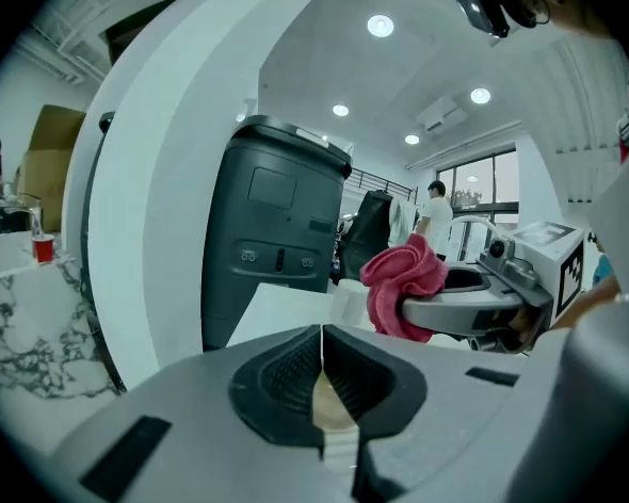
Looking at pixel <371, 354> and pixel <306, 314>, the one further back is pixel <306, 314>.
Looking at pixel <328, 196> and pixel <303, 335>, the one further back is pixel <328, 196>.
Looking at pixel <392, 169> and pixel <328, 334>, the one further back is pixel <392, 169>.
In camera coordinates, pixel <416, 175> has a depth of 260.9 in.
